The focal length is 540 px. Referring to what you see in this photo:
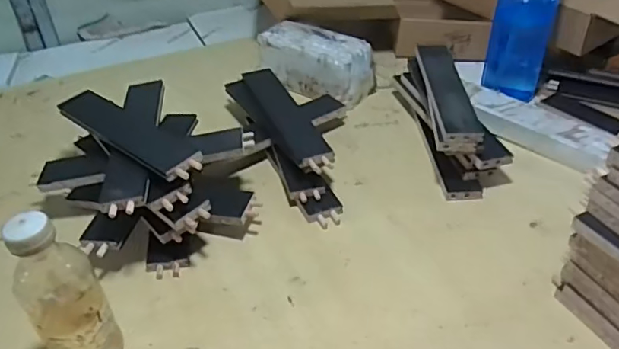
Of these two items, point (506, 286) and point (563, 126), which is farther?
point (563, 126)

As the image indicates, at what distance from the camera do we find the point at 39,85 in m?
1.113

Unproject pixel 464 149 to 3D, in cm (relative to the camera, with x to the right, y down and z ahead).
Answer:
(22.1, -3.5, 77.2)

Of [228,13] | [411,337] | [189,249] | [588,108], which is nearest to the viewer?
[411,337]

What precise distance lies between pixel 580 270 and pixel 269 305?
0.364 meters

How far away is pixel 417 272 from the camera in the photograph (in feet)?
2.309

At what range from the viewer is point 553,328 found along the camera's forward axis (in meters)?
0.627

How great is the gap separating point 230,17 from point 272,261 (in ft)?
2.809

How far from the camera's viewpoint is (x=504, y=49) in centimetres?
100.9

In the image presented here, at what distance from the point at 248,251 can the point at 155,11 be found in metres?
0.830

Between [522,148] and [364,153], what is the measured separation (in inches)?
10.23

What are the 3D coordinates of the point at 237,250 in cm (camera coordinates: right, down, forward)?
(-9.8, 10.3, 73.6)

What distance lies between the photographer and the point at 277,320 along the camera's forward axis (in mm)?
642

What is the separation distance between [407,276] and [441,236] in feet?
0.286

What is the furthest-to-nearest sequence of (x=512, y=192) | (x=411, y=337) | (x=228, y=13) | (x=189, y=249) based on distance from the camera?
(x=228, y=13) → (x=512, y=192) → (x=189, y=249) → (x=411, y=337)

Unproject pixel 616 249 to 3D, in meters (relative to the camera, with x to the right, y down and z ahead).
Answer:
(0.309, 0.075, 0.543)

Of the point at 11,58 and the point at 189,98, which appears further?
the point at 11,58

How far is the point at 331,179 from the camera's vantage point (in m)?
0.849

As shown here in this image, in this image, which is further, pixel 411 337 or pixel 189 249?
pixel 189 249

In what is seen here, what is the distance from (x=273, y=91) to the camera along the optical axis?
92.5cm

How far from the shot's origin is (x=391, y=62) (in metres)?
1.167

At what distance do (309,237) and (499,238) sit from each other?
26.0 centimetres

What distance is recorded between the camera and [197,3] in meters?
1.378
